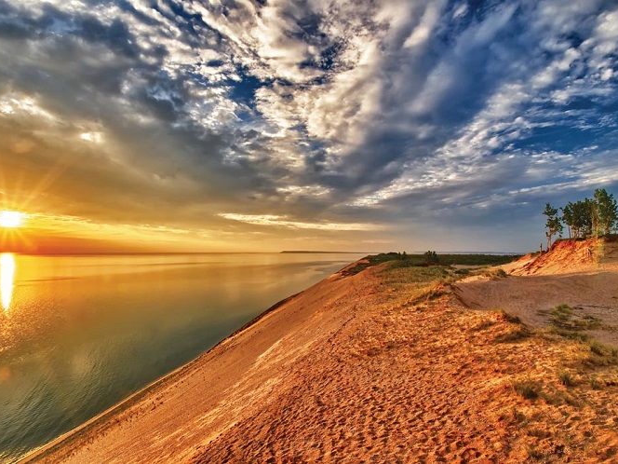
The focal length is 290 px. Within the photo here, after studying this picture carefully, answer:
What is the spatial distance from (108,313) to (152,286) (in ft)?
86.5

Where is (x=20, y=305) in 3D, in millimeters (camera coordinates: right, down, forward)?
(-44896, 11501, 42775)

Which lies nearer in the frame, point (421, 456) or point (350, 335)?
point (421, 456)

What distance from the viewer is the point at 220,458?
6454mm

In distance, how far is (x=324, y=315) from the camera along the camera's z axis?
20.7 metres

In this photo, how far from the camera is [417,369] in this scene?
30.1ft

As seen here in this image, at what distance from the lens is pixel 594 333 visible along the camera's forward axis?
11.5m

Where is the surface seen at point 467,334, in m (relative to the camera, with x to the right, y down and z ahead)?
(6.01, 3.92, 11.10)

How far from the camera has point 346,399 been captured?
26.4 ft

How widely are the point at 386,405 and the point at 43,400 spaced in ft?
72.7

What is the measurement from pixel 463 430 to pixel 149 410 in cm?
1407

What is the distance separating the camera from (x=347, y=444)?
6.03 m

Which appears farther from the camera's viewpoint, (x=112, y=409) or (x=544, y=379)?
(x=112, y=409)

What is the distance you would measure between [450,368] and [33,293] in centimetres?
7289

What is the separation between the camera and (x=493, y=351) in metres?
9.35

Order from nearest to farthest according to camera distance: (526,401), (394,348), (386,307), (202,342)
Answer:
(526,401)
(394,348)
(386,307)
(202,342)

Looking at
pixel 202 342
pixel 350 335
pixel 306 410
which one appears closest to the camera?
pixel 306 410

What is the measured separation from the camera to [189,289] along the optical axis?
190 ft

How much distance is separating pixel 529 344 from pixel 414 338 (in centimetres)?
369

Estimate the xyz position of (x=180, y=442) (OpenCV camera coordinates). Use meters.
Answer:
(-3.97, 6.46, 8.61)

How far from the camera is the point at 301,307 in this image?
28.5 metres

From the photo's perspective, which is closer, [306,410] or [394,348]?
[306,410]

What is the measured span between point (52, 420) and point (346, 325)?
57.2ft
